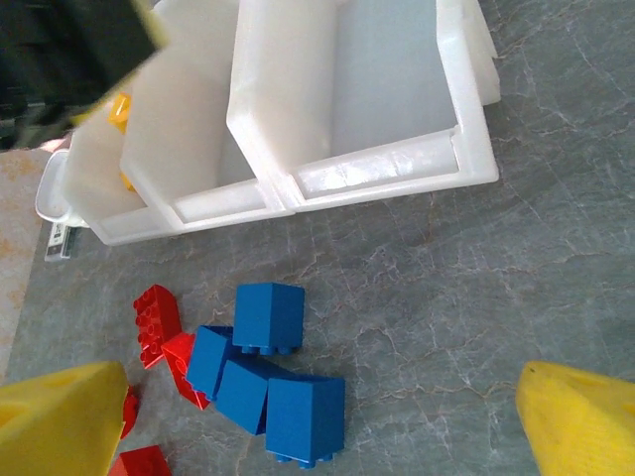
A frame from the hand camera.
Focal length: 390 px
What's the distance to pixel <113, 146> from the camera position in mm?

387 mm.

What's the depth to pixel <392, 253> in mm?

Depth: 227 mm.

Which one is farther, camera-wise: pixel <549, 410> or pixel <496, 260>?

Looks like pixel <496, 260>.

